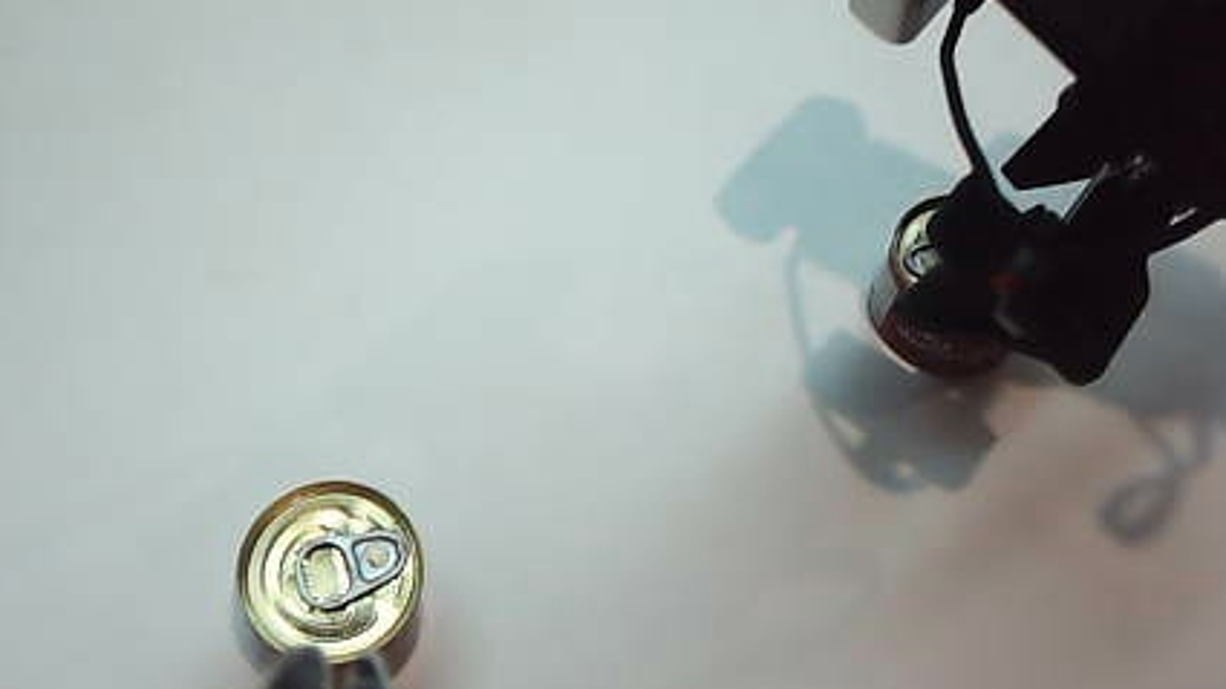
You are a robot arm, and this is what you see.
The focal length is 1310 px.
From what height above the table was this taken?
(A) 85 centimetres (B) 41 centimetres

B

